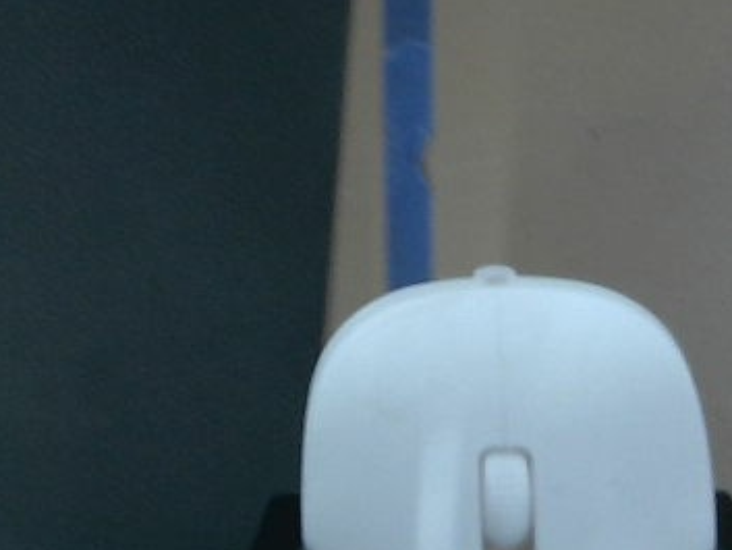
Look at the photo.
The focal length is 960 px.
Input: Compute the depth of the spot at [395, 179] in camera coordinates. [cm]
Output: 19.9cm.
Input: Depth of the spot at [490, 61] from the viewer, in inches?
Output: 7.5in.
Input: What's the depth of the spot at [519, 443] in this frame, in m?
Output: 0.136m.
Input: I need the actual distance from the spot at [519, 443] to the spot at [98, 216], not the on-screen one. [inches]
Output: 4.2in.
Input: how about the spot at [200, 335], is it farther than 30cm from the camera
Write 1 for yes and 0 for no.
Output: 0
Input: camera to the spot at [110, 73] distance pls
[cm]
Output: 19.2cm.
